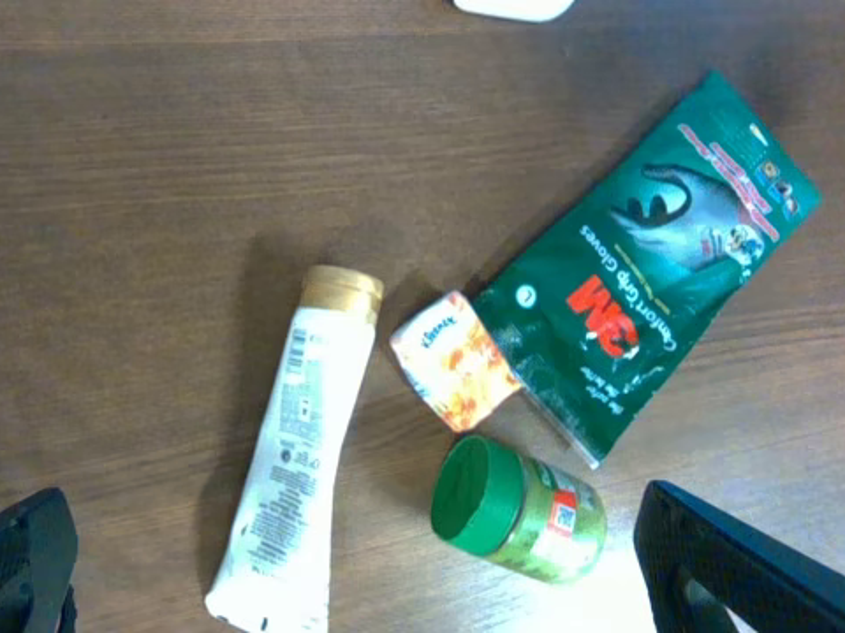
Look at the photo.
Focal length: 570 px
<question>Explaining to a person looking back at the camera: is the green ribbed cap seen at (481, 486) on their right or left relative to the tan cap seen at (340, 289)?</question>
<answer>left</answer>
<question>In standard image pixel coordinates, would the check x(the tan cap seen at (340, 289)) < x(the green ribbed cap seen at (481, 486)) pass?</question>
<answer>yes</answer>
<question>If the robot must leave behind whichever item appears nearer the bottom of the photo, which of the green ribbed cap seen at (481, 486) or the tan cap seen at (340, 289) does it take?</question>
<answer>the tan cap</answer>
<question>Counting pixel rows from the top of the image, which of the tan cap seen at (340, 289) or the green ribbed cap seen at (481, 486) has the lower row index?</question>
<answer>the tan cap</answer>
